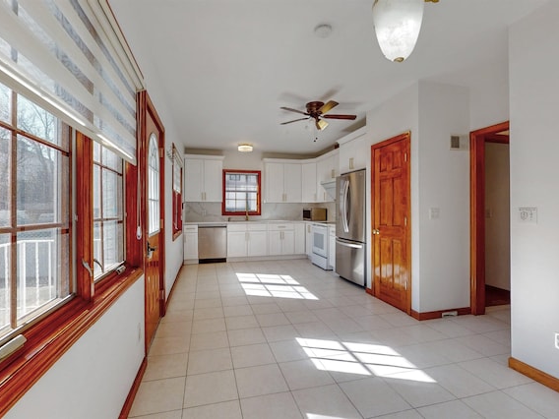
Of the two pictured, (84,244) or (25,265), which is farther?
(84,244)

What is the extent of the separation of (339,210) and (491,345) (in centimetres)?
266

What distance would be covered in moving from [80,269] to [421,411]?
2055mm

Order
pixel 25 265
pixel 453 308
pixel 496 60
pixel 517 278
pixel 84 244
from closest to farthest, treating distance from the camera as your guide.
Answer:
pixel 25 265 < pixel 84 244 < pixel 517 278 < pixel 496 60 < pixel 453 308

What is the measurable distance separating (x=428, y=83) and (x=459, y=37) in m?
0.81

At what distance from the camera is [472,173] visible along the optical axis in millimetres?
3207

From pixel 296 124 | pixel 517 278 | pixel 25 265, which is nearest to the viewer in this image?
pixel 25 265

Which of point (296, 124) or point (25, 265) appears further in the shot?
point (296, 124)

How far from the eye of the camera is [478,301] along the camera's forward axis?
10.6ft

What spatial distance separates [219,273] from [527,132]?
458 cm

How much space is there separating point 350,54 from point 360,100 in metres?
1.17

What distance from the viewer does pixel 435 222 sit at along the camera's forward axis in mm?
3148

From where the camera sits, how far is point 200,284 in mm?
4412

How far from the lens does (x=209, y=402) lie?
1754mm

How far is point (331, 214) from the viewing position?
6534 mm

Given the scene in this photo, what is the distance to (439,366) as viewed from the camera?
85.3 inches

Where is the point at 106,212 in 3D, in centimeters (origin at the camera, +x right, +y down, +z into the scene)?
(-107, 2, 171)

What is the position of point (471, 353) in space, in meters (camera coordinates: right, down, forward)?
(1.63, 1.22, 2.38)

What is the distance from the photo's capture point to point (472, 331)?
2.80 meters

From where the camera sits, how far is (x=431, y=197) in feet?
10.3

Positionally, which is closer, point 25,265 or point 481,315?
point 25,265

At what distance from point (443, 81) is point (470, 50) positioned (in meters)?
0.57

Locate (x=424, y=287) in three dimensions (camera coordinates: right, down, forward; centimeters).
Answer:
(160, 86, 310)
